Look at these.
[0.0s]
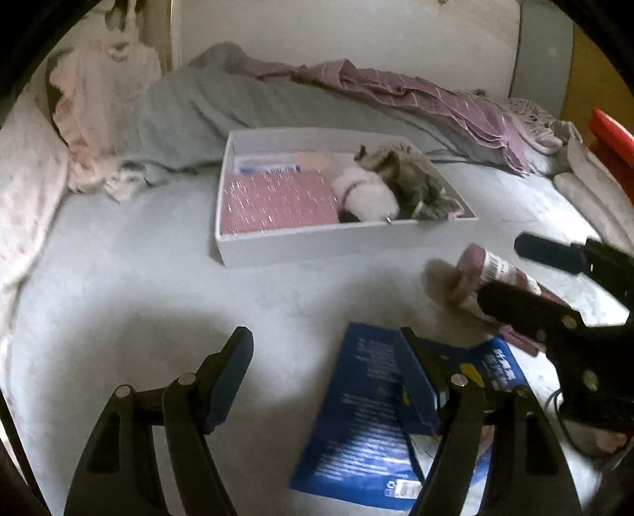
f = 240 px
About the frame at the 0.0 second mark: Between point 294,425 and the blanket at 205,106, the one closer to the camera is point 294,425.
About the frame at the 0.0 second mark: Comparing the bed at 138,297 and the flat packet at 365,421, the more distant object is the bed.
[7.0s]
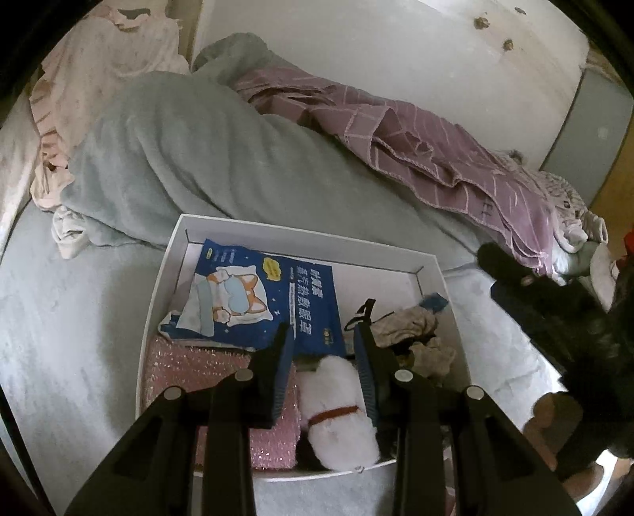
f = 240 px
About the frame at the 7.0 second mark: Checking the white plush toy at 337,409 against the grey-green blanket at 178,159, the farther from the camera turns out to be the grey-green blanket.
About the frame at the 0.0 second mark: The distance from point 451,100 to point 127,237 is fifty-seven centimetres.
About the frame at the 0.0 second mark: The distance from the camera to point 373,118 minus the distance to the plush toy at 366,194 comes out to twelve centimetres.
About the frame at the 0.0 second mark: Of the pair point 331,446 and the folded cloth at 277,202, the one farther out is the folded cloth at 277,202.
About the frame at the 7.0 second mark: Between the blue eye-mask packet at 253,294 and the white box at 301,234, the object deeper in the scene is the white box.
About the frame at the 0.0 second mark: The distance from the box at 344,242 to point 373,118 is twenty-four centimetres.
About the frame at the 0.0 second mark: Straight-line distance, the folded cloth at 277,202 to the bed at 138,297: fifteen centimetres.
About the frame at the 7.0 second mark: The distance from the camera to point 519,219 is twenty-nine centimetres.
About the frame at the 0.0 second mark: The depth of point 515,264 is twenty-three centimetres.
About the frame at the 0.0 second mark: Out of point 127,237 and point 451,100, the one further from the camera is point 451,100.
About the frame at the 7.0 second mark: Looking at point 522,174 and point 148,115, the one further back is point 522,174.
